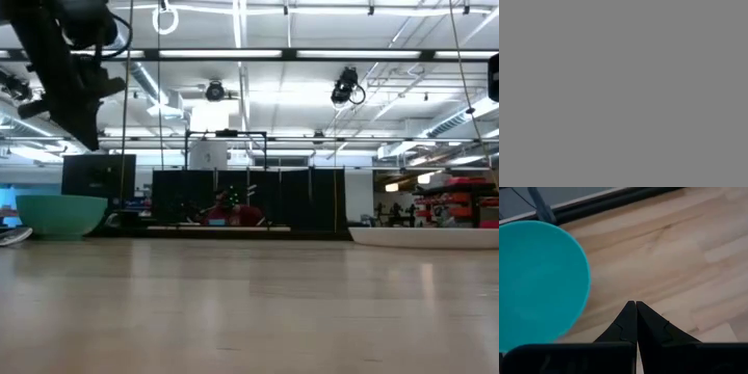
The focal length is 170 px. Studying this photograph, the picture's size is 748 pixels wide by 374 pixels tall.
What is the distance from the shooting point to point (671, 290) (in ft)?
0.900

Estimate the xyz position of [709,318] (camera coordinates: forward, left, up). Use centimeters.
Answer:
(26.9, -13.8, -6.1)

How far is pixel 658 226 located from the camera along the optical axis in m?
0.299

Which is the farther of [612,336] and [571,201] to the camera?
[571,201]

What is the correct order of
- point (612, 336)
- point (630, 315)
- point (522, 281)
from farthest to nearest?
point (522, 281), point (630, 315), point (612, 336)

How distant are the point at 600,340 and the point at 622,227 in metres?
0.260

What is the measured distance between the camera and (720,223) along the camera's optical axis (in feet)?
1.021

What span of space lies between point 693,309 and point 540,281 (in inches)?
9.42

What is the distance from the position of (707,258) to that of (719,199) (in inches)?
5.00

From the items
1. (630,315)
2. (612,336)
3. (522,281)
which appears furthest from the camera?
(522,281)

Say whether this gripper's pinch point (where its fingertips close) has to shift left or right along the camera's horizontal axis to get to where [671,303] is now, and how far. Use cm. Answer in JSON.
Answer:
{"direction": "right", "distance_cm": 6.8}

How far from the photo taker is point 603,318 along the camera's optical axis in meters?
0.255

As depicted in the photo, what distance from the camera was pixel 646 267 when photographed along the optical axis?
0.280 m

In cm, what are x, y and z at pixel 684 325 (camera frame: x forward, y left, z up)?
(26.3, -9.5, -7.1)

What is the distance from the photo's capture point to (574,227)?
286 millimetres

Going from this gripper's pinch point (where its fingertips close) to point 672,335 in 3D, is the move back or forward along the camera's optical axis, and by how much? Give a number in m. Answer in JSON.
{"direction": "back", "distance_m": 0.047}

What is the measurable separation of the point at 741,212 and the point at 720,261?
0.114 m

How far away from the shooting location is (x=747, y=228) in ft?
1.027

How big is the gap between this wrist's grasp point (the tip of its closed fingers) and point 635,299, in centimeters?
15.7

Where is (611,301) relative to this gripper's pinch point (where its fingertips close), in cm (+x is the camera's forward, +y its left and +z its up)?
(15.2, 2.8, -1.2)

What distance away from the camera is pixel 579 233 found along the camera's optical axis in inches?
11.18

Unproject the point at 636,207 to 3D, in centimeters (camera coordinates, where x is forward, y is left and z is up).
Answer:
(30.5, -2.3, 13.3)

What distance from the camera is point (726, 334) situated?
0.265 meters

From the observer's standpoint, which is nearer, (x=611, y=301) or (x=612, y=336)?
(x=612, y=336)

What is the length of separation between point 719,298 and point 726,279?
0.035m

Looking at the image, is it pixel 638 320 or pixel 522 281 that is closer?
pixel 638 320

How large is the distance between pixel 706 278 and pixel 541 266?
0.862ft
